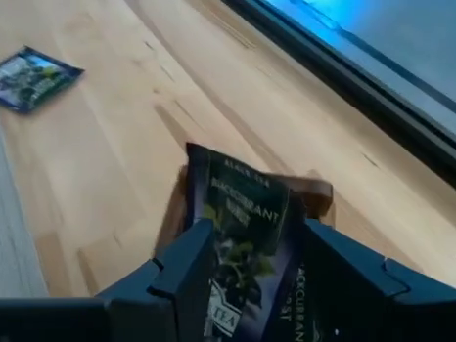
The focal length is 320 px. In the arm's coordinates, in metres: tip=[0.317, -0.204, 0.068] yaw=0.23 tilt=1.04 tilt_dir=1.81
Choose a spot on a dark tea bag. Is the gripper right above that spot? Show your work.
Dark tea bag: pixel (242, 235)
Going straight down, the gripper lands at: (261, 249)
Offset right in the picture ≈ -0.008 m
Offset up in the picture ≈ 0.007 m
Picture right, in the arm's axes = (cos(yaw), sin(yaw)) = (cos(0.23), sin(0.23)) = (0.974, 0.228)
Picture up, in the arm's axes = (-sin(yaw), cos(yaw)) = (-0.228, 0.974)
Move = offset right × picture right + offset up × picture up = -0.008 × (0.974, 0.228) + 0.007 × (-0.228, 0.974) = (-0.009, 0.005) m
Target = tip + move = (0.317, -0.204) + (-0.009, 0.005) = (0.308, -0.199) m
Distance to move = √((-0.009)² + 0.005²) = 0.010 m
Lined up (within 0.02 m)? 0.010 < 0.02, so yes
